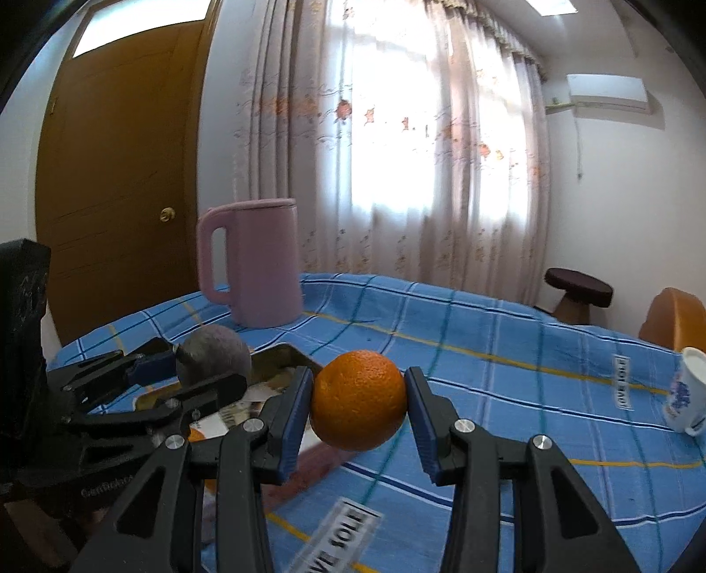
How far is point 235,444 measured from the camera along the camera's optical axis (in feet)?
0.216

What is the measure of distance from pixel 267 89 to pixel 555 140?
240.7 cm

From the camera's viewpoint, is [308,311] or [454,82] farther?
[454,82]

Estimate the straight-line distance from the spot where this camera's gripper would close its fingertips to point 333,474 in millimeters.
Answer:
131

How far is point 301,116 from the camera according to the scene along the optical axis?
0.885 m

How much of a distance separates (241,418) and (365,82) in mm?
1338

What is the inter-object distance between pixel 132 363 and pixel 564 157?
283.6 centimetres

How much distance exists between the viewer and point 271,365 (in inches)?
12.38

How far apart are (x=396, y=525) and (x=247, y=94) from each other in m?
1.187

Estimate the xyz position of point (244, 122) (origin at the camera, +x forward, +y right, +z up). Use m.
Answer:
(0.767, -0.407, 0.662)

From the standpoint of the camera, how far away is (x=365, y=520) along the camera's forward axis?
0.155m

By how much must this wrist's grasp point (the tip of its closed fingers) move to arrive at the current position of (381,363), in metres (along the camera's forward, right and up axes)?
(-0.018, 0.010, 0.011)

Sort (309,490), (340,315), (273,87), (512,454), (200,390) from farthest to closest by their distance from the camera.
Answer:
(273,87), (340,315), (309,490), (200,390), (512,454)

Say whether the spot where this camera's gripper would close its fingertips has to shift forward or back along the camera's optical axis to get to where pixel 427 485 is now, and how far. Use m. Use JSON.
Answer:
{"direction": "forward", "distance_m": 0.054}

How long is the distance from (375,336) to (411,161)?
1113 millimetres

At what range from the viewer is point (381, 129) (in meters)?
1.065

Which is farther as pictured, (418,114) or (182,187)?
(418,114)

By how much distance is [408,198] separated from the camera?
1256 mm

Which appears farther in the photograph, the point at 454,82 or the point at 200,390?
the point at 454,82

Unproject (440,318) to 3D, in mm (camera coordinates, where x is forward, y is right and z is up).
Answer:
(415, 133, -23)

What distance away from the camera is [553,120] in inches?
60.72

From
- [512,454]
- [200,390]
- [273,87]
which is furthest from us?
[273,87]

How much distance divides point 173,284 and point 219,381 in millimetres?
1074

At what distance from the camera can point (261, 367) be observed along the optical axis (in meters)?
0.304

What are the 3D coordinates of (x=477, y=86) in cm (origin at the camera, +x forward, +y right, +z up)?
(114.7, 75.4, 135.4)

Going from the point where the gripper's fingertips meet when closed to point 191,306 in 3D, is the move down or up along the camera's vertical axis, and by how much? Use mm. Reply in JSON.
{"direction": "up", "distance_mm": 30}

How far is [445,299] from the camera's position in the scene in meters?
0.431
